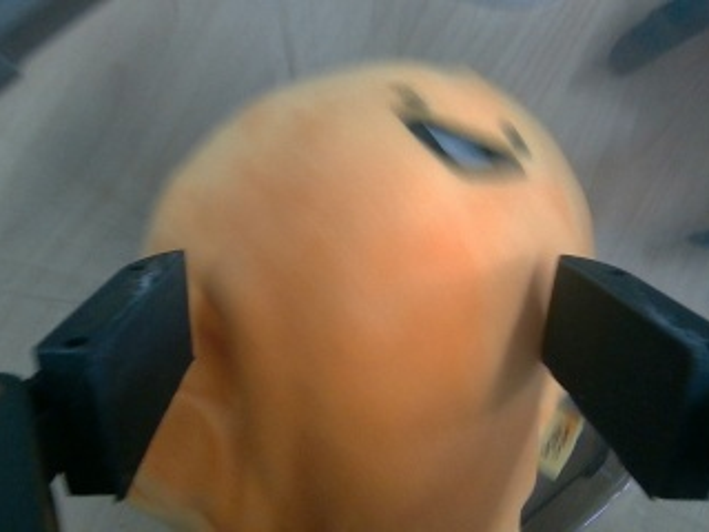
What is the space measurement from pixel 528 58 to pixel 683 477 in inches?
7.56

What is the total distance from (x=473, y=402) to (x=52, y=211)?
0.193 meters

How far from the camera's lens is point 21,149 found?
0.206 meters

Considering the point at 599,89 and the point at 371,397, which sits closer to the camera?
the point at 371,397

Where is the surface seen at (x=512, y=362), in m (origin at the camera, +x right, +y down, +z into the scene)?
(0.036, 0.022, 0.112)

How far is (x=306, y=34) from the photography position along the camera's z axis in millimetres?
217

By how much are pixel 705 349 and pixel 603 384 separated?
0.069 feet

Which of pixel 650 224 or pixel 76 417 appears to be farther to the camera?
pixel 650 224

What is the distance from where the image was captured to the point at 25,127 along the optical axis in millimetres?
208

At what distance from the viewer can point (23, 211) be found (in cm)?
20.2

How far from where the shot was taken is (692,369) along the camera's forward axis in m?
0.069

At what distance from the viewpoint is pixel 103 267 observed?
199 mm

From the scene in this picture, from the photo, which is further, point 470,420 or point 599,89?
point 599,89

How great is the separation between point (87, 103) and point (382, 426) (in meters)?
0.201

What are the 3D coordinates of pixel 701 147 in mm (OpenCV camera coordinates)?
(147, -50, 213)

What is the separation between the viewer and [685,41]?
22.0 cm

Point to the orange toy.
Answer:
(364,300)

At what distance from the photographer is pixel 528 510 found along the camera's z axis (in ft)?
0.631
